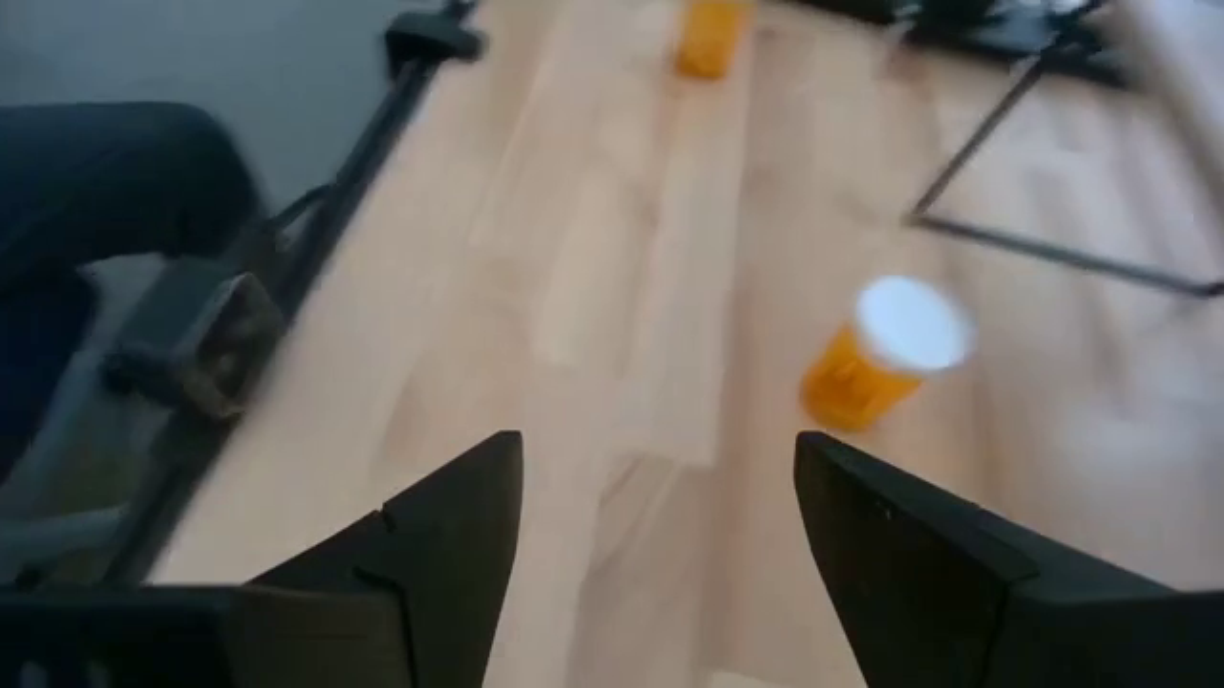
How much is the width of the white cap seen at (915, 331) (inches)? Approx. 1.8 inches
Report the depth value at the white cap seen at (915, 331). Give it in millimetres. Approx. 239 millimetres
